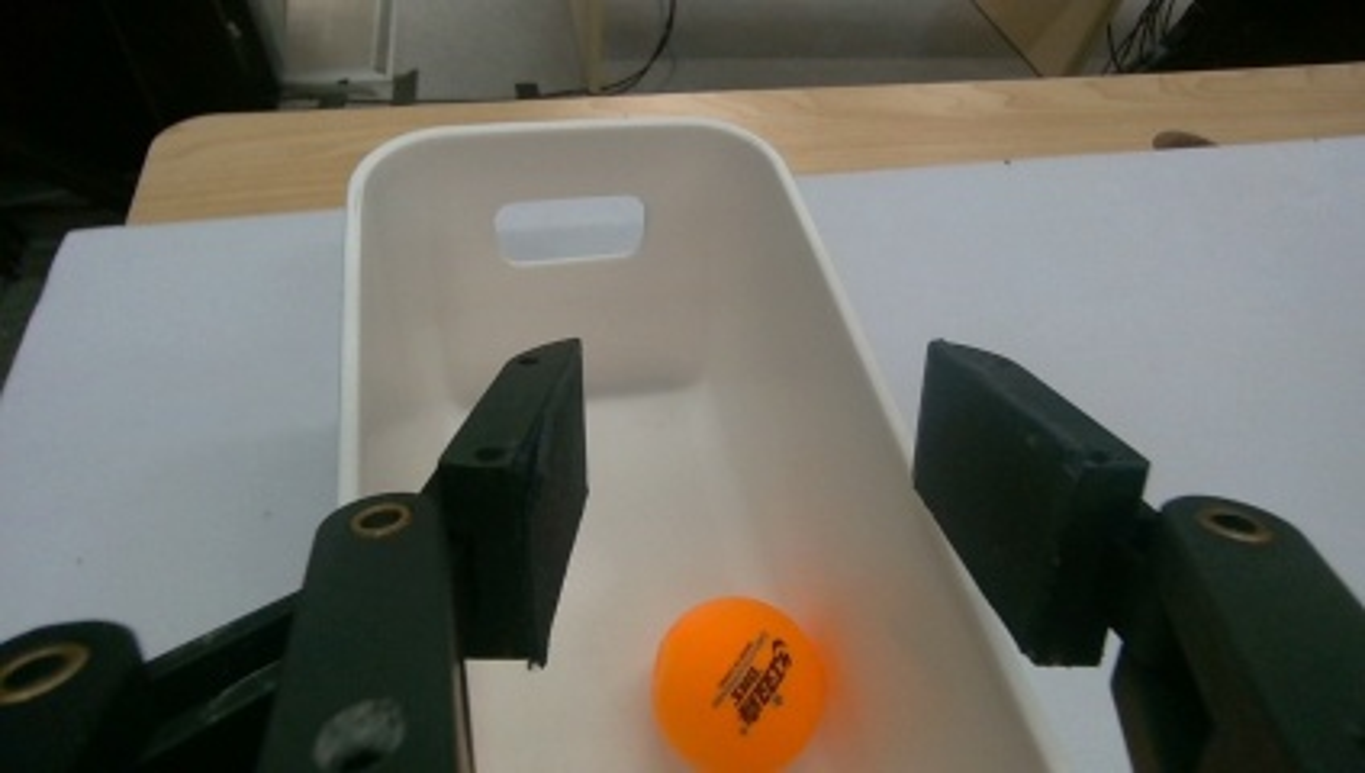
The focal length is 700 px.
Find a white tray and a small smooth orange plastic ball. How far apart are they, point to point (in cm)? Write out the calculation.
White tray: pixel (754, 504), depth: about 21.2 cm
Small smooth orange plastic ball: pixel (735, 665), depth: about 16.7 cm
Difference in the image plane: about 3.2 cm
Depth difference = 21.2 - 16.7 = 4.5 cm
Total distance = sqrt(difference in the image plane^2 + depth difference^2) = sqrt(3.2^2 + 4.5^2) = 5.5 cm
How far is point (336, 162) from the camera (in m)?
0.335
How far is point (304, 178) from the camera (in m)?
0.327
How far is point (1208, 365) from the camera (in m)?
0.278
